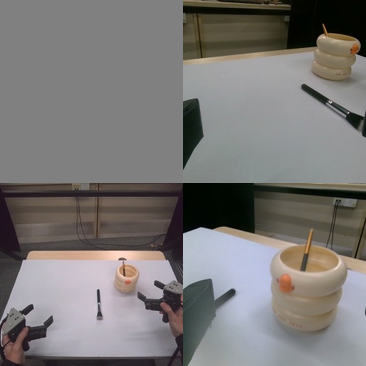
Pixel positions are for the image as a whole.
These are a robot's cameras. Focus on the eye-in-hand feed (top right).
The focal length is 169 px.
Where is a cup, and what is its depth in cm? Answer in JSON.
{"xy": [336, 56], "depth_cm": 38.9}
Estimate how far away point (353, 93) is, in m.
0.37
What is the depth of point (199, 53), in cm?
147.8
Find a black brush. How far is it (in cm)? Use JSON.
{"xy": [329, 104], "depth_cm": 31.1}
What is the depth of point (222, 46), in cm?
156.5
